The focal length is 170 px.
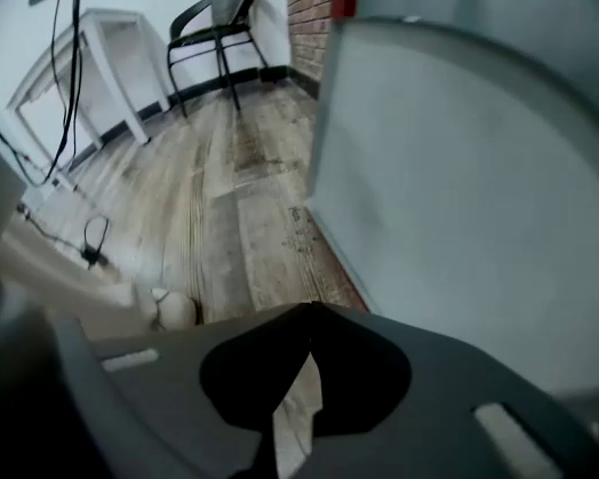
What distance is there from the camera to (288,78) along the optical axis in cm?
89.5

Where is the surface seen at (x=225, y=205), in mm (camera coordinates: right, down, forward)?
(-189, -85, 418)

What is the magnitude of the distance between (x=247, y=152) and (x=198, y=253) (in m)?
0.350

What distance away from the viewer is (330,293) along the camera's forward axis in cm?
30.1

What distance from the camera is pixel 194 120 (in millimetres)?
716

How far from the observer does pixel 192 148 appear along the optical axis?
0.576 m

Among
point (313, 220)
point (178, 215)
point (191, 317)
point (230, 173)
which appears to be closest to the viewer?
point (191, 317)

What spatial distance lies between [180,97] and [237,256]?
1034 millimetres

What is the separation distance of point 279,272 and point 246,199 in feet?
0.687

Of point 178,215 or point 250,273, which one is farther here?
point 178,215

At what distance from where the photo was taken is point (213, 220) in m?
0.401

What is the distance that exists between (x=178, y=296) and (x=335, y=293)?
0.289 meters

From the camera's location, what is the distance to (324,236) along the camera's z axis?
1.138 feet

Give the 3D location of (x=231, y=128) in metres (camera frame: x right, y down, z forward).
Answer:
(-0.290, -0.450, 0.605)

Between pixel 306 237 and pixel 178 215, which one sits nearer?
pixel 306 237

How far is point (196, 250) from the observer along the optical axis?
1.205ft

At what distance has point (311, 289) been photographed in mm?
308
